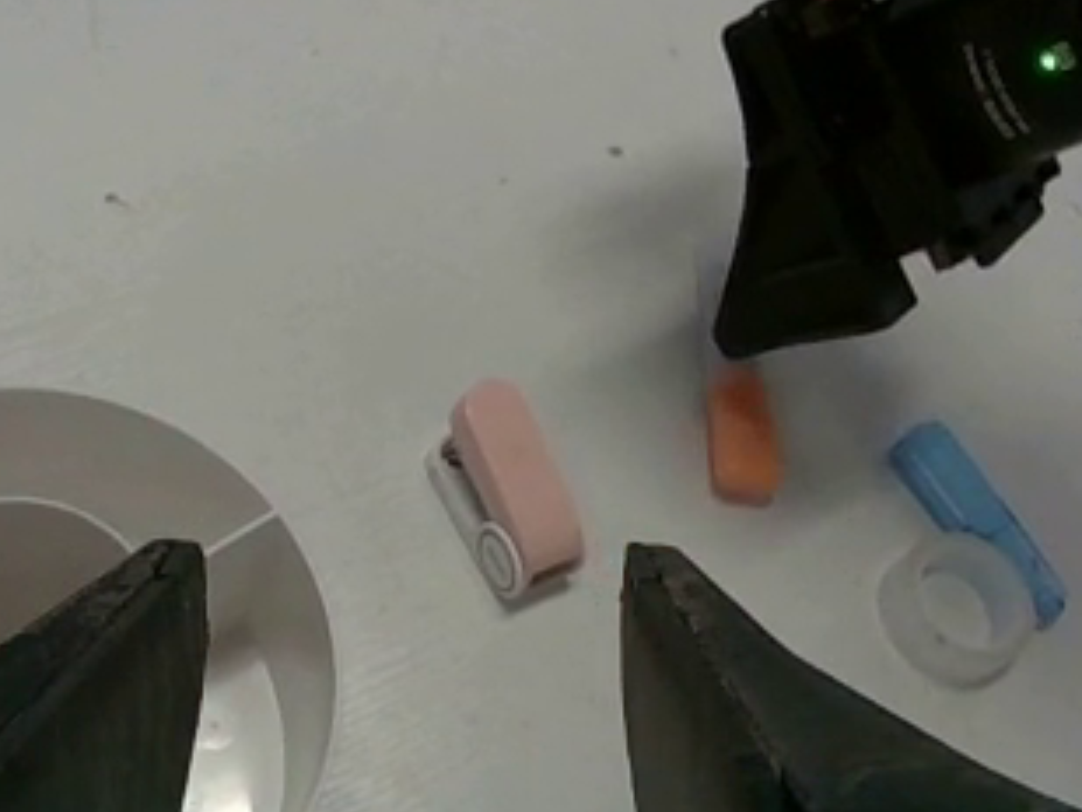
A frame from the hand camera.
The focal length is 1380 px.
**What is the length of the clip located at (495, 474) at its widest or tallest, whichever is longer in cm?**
My estimate is 6.2 centimetres.

